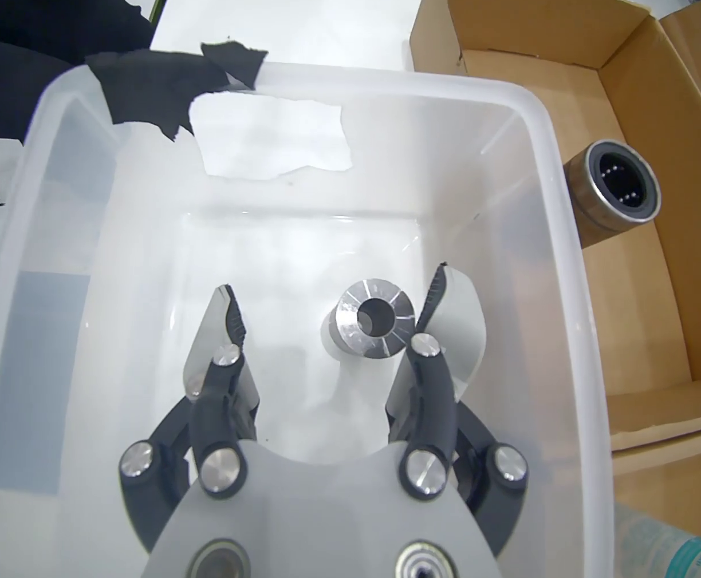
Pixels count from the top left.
Operator: camera to the surface at x=384, y=345 distance pls
Robot: about 0.128 m
Operator: how far is it the surface at x=384, y=345 to the surface at x=104, y=315
Robot: about 0.135 m
Operator: How long would a straight line from the surface at x=567, y=22 to the surface at x=455, y=80 be?
Robot: about 0.235 m
Operator: So how far away from us is the surface at x=567, y=22 in this picture?
Robot: about 0.210 m
Operator: Quick one: depth of the surface at x=235, y=547?
Robot: about 0.046 m
